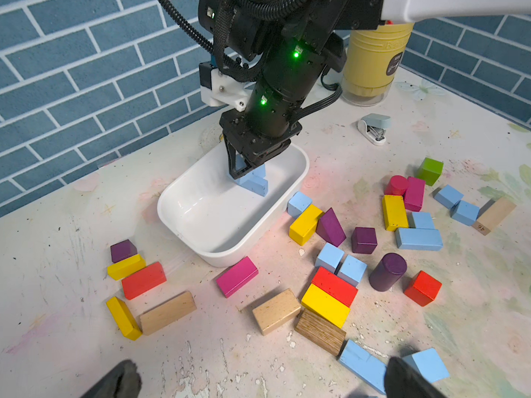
approach-axis distance from the gripper tips to the white tray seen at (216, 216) - 0.335 m
the pink brick seen at (243, 270) distance from lens - 0.376 m
the white tray L/R of the fingertips - left
hand lateral shift for the pink brick seen at (243, 270) - left by 0.023 m
